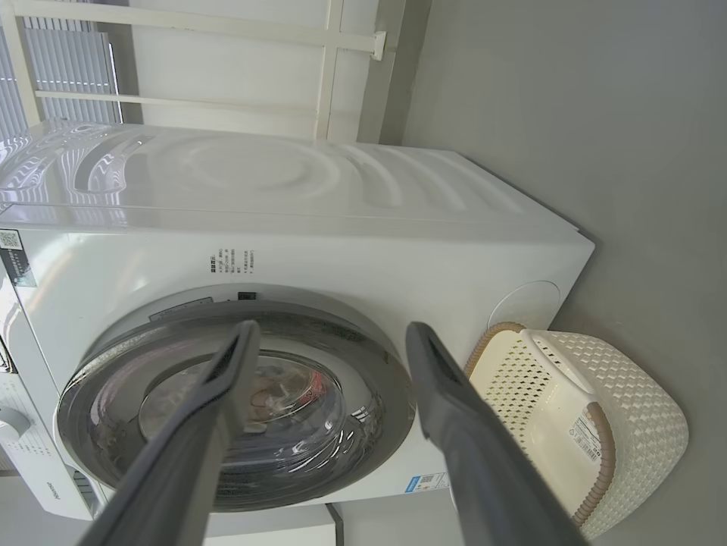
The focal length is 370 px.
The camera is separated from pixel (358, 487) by 26.9 in.
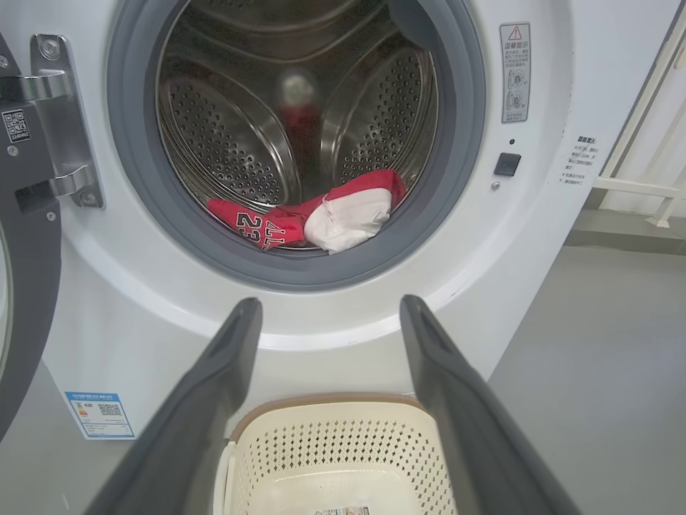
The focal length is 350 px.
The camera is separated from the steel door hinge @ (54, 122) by 9.5 in.
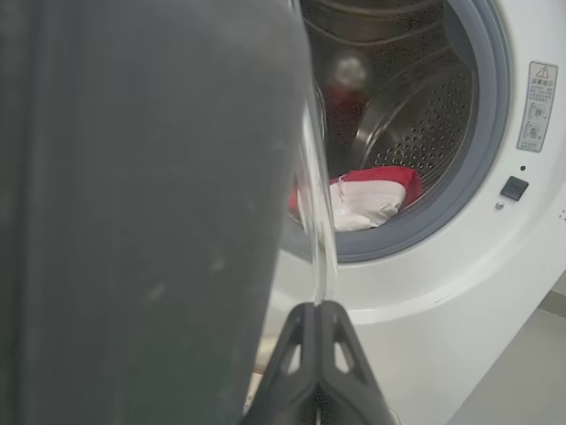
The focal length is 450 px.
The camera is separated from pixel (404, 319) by 19.2 in.
